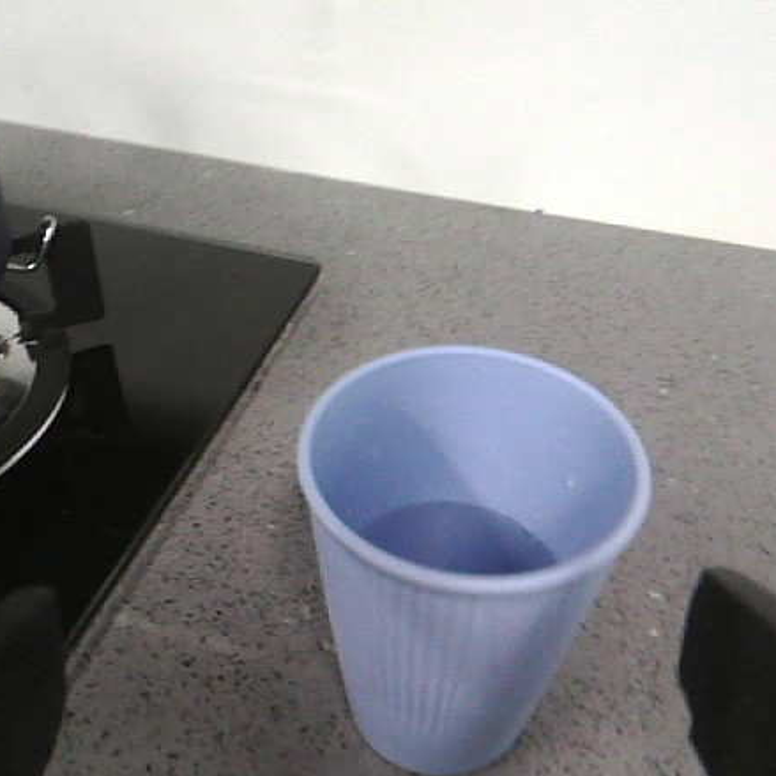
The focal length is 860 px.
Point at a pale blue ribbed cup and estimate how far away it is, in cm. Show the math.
Pixel: (476, 485)
Endpoints: (447, 348), (527, 719)
Apparent size = sqrt((527 - 447)**2 + (719 - 348)**2) = 380 px
Actual size ~ 10.3 cm
Distance = focal length * actual size / apparent size = 860 * 10.3 / 380 = 23.3 cm
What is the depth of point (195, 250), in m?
0.461
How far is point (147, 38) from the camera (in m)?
0.510
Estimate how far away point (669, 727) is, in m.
0.269
